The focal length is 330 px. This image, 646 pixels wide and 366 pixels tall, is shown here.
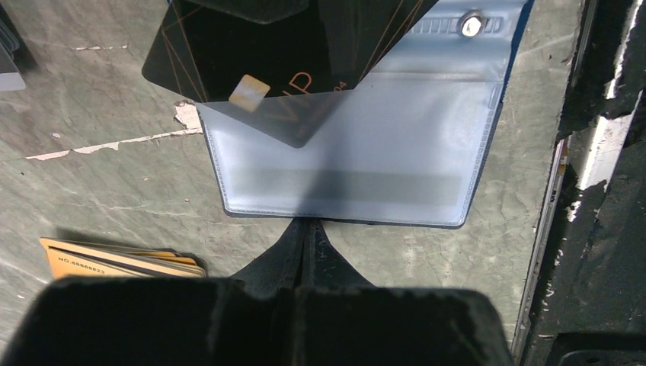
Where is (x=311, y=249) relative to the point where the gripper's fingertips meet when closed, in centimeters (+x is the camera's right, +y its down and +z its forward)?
(0.3, 0.2, -5.0)

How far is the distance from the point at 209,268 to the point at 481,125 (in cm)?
15.2

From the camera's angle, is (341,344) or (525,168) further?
(525,168)

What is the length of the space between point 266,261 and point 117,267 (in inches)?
5.17

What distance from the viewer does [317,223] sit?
131 mm

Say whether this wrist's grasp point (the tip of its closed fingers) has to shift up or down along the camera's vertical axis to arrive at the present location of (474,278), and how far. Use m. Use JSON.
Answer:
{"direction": "down", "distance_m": 0.029}

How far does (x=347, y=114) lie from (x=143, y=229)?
0.414ft

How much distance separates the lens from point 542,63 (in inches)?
3.92

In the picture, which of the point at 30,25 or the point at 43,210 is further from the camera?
the point at 43,210

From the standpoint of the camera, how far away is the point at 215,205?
6.00 inches

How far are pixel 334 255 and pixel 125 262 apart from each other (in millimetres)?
137

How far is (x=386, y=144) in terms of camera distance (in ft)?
0.365

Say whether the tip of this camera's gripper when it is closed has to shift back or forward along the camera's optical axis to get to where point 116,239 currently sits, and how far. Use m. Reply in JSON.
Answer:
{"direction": "forward", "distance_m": 0.027}

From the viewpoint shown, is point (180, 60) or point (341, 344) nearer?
point (341, 344)

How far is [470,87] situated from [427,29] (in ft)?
0.072

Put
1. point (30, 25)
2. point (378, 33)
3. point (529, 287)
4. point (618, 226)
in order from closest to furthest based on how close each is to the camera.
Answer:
point (378, 33), point (30, 25), point (618, 226), point (529, 287)

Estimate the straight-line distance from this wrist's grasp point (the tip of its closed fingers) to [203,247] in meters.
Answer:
0.063

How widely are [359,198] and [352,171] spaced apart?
0.040 feet

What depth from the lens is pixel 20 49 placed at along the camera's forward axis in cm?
11.7

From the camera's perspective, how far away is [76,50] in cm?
11.4

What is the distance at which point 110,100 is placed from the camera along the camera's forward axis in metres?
0.125

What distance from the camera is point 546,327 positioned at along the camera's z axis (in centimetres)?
17.6

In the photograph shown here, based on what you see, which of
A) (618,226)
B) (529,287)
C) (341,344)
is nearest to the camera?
(341,344)

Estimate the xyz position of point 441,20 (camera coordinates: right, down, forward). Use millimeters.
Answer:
(33, -46, 91)

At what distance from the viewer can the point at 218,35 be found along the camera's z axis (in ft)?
0.274

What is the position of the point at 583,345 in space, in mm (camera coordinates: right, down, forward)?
(140, 86, 174)

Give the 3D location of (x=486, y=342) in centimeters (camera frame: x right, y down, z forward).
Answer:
(1.5, 1.5, 3.0)
